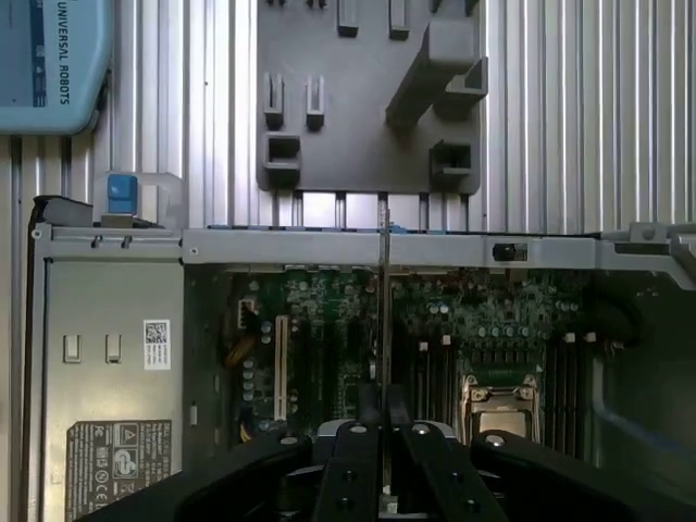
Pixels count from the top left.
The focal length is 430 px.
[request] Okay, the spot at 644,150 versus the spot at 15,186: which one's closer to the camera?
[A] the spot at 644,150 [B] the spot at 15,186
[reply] B
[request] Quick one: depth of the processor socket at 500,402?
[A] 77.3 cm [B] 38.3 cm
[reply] B
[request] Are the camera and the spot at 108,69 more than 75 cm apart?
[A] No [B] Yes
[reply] A
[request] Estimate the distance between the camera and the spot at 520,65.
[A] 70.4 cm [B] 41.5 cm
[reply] B
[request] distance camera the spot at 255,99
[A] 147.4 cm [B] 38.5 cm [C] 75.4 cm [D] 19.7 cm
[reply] B
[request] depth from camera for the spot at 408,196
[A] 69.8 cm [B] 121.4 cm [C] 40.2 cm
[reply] C
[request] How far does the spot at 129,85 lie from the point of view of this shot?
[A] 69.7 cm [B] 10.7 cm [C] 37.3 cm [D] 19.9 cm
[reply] C
